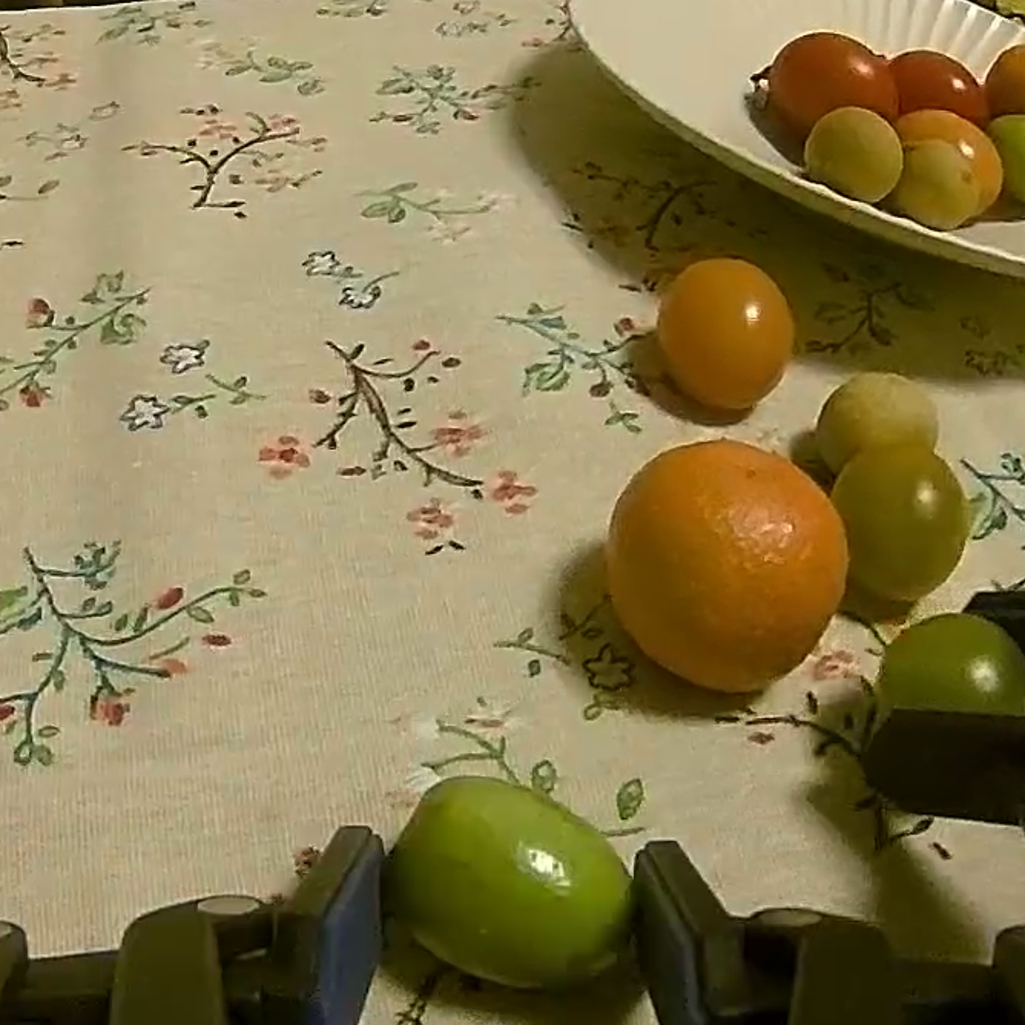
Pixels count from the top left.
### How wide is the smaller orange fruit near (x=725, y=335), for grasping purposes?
roughly 0.031 m

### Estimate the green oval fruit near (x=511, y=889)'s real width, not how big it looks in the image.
About 0.032 m across.

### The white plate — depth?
0.327 m from the camera.

